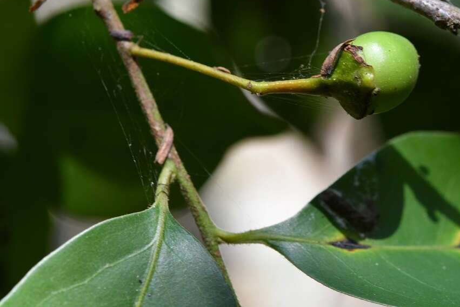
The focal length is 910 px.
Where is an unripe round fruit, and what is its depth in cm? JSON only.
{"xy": [390, 67], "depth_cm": 13.2}
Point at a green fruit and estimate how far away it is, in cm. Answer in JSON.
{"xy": [371, 73], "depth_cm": 13.1}
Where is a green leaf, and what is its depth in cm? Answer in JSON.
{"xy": [113, 118], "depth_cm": 18.5}
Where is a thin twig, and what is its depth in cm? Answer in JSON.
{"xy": [133, 66], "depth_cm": 14.9}
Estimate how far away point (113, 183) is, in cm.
19.4
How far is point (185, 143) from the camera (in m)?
0.19
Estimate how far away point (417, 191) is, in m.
0.17
